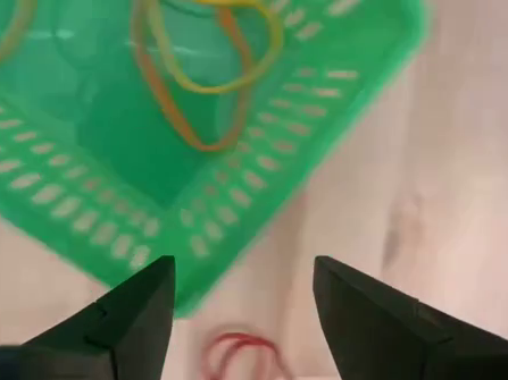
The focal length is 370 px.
the green basket at 39,128 horizontal side vs hand:
left
forward distance from the jaw tips along the approach axis to the green basket at 39,128 (centimetres):
4.7
